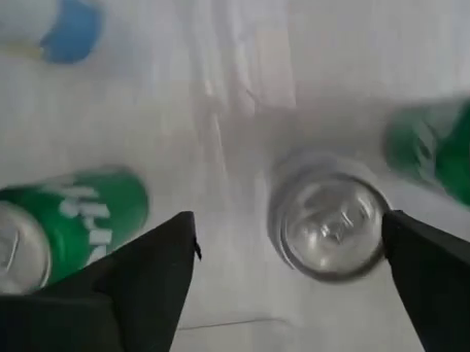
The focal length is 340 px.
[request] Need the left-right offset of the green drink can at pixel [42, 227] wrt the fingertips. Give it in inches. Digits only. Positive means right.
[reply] -4.8
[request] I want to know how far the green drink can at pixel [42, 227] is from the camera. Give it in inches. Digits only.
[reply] 6.7
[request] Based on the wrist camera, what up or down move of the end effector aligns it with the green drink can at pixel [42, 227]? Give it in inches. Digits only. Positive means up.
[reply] -1.3
